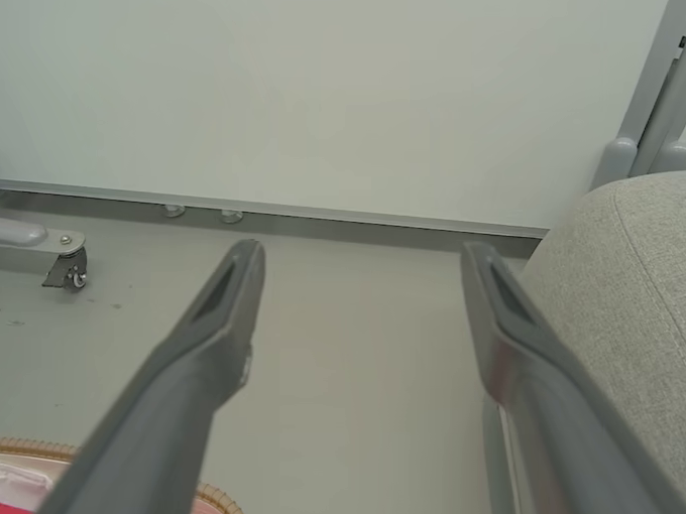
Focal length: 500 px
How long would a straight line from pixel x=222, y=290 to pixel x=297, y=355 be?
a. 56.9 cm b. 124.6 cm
a
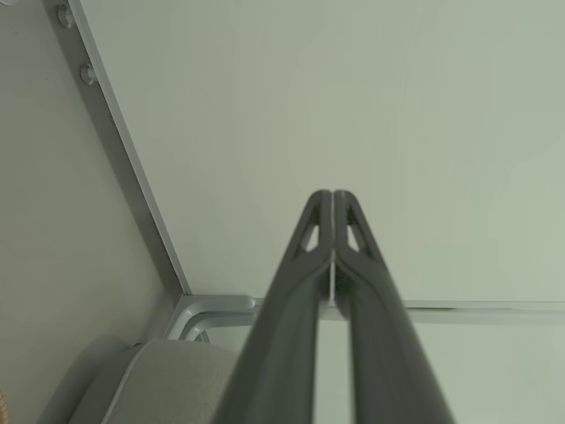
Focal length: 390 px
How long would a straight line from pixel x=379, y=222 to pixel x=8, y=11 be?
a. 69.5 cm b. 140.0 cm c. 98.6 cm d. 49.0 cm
a
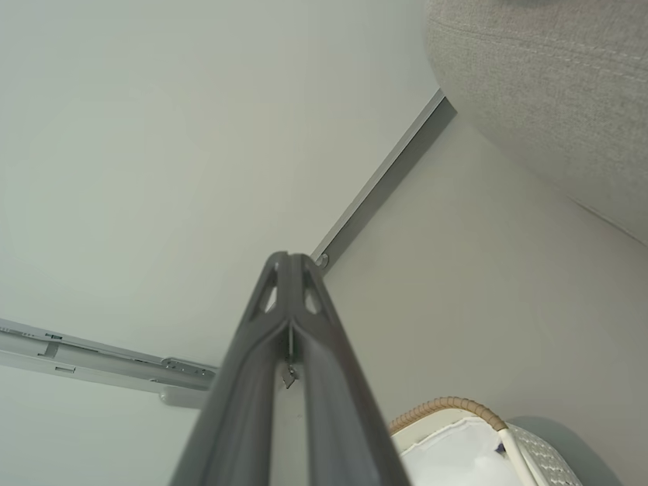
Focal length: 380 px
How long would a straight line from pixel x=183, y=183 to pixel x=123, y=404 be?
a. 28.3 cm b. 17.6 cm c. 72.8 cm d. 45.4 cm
d
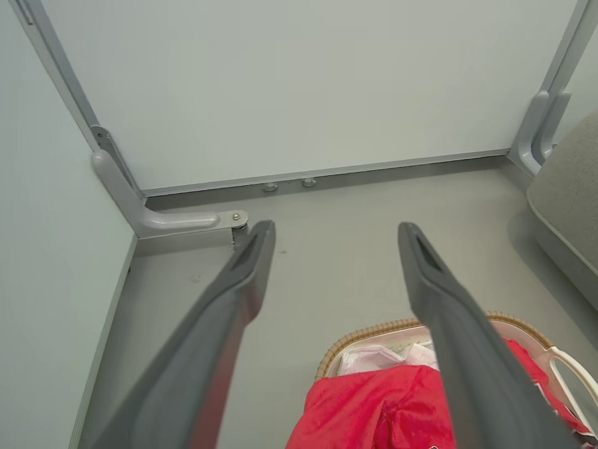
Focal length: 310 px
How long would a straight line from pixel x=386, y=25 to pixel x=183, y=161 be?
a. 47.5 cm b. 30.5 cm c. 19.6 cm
a
